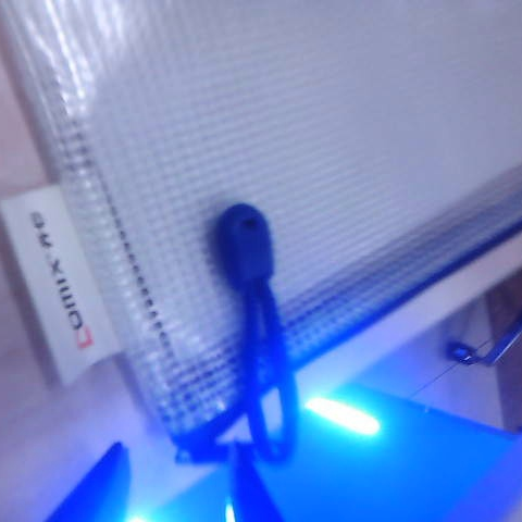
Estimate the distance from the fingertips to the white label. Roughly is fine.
4 centimetres.
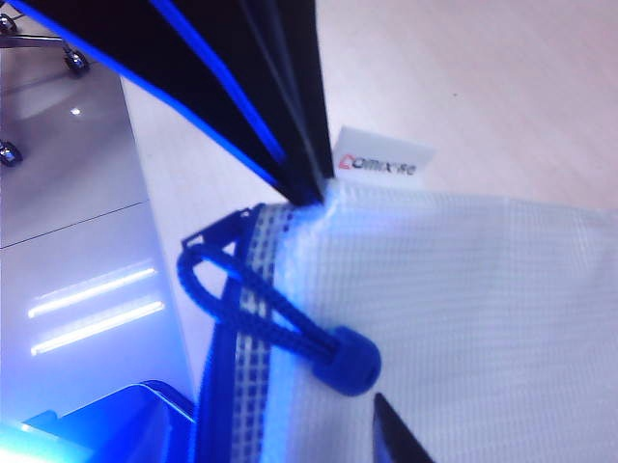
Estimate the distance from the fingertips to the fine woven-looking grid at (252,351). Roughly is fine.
1 centimetre.
